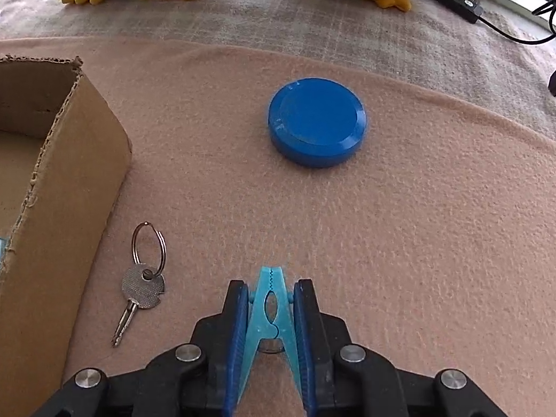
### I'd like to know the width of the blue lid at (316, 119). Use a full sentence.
A grasp on the blue lid at (316, 119) requires a jaw opening of about 4.9 cm.

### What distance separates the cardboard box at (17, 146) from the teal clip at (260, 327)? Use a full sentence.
The estimated distance from the teal clip at (260, 327) to the cardboard box at (17, 146) is 18.8 cm.

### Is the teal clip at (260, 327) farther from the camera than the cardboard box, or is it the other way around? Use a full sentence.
Measured from the camera, the farther of the teal clip at (260, 327) and the cardboard box is the cardboard box.

